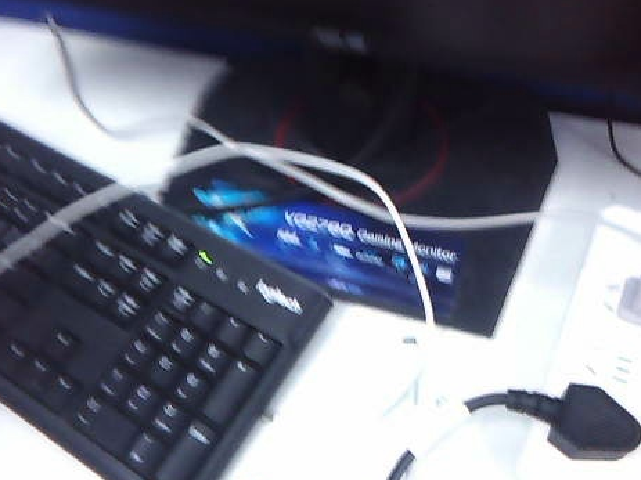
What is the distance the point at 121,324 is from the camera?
1.161 ft

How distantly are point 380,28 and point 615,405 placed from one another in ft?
0.696

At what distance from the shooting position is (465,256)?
0.401 m

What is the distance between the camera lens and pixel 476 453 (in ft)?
1.106

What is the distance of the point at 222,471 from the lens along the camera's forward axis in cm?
32.2

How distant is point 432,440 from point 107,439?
16.8 centimetres

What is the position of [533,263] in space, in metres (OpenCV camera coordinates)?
(0.134, 0.015, 0.402)

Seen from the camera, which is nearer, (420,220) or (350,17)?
(350,17)

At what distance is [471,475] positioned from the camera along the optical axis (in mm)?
331

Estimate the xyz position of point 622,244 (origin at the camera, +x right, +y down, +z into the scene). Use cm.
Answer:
(17.7, 0.3, 37.7)

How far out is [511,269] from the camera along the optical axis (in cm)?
39.6

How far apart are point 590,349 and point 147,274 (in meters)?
0.249

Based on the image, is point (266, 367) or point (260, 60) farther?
point (260, 60)

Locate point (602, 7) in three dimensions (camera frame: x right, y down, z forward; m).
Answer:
(0.118, -0.097, 0.269)

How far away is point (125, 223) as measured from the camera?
0.385 metres

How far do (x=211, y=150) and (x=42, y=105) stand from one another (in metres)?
0.151

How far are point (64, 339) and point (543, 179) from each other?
325 millimetres

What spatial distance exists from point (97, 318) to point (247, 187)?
136 mm

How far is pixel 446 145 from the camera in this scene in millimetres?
454

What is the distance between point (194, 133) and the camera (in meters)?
0.472
